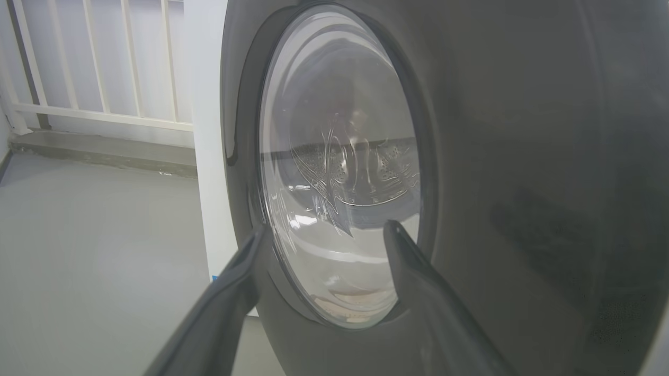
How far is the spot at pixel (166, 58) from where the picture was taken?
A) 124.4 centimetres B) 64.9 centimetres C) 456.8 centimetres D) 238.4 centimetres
A

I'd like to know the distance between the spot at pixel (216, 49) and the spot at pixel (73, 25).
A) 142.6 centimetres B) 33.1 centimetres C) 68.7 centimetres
A

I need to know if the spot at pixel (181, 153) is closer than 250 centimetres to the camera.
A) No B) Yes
B

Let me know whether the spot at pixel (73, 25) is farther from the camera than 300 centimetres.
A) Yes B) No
B

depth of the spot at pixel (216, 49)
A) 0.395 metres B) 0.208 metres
A

